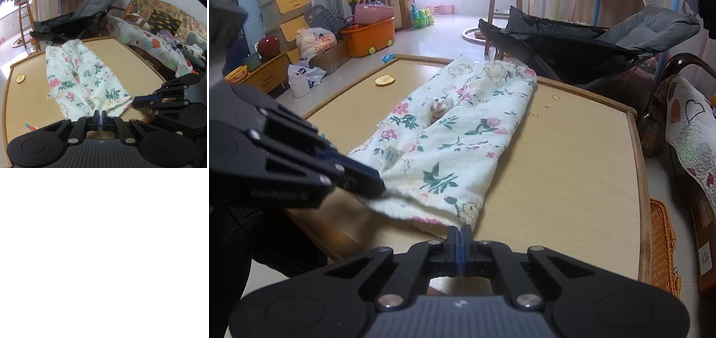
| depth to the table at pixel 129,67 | 29.0cm. |
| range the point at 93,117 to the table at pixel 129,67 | 22.2cm. |
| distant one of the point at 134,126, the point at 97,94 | The point at 97,94. |
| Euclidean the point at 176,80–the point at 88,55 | 23.6cm. |
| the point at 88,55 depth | 27.2cm. |
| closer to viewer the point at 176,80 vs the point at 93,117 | The point at 93,117. |
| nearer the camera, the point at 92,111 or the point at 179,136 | The point at 179,136. |
